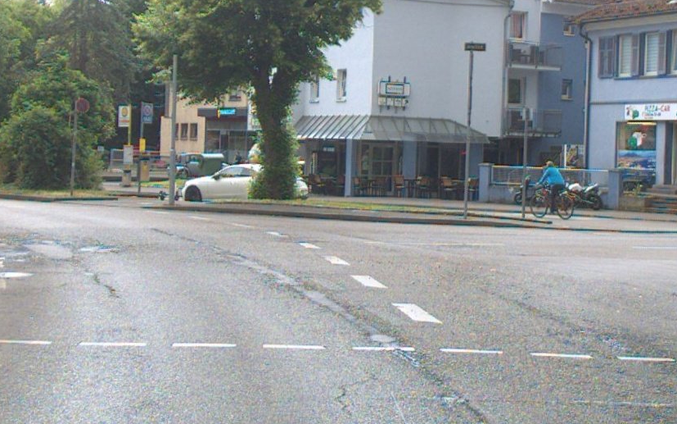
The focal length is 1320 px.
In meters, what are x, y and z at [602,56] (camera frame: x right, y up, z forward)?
(10.84, 6.06, 53.88)

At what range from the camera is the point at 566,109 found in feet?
201

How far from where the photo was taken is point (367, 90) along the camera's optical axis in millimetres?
56742

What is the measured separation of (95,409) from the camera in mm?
7720

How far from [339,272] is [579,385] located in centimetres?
828

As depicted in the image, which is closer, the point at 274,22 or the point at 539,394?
the point at 539,394

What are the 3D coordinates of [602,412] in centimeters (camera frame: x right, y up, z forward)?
(159, -114, 795)

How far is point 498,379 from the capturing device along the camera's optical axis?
9077 millimetres

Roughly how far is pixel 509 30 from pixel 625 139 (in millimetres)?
8015

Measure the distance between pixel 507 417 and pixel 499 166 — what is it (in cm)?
5441

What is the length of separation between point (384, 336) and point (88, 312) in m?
2.92

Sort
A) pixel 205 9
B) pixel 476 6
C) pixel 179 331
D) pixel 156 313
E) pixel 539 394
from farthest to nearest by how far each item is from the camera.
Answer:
1. pixel 476 6
2. pixel 205 9
3. pixel 156 313
4. pixel 179 331
5. pixel 539 394

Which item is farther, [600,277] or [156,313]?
[600,277]

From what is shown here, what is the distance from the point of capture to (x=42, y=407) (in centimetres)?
774

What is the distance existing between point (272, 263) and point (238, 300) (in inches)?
181

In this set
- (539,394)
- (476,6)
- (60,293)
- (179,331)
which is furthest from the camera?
(476,6)

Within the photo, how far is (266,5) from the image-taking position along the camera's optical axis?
36.6 m

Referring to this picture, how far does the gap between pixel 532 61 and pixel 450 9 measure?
5.04 m

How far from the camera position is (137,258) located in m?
18.2

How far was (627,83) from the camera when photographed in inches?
2067

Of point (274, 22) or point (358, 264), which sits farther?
point (274, 22)

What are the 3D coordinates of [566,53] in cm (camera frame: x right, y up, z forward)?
(1057, 700, 6089)

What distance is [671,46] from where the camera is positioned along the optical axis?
1979 inches
